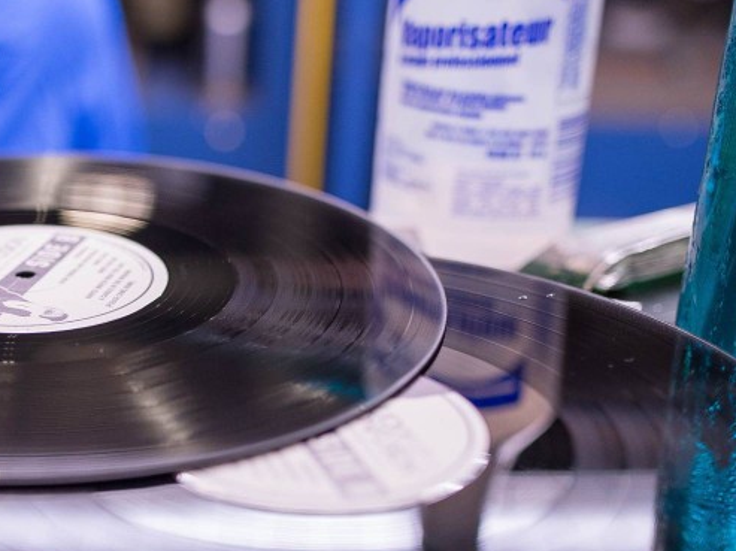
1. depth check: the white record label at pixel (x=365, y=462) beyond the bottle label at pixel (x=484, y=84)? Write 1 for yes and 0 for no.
0
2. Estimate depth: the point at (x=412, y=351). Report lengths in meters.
The camera is 0.517 meters from the point at (x=412, y=351).
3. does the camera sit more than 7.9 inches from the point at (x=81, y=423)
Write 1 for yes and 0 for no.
1
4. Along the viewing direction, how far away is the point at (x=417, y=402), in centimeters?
It's roughly 50.3 centimeters from the lens.
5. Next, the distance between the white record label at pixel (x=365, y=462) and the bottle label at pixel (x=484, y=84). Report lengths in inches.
It's about 10.1 inches.
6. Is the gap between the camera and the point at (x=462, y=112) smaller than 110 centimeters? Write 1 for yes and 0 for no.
1
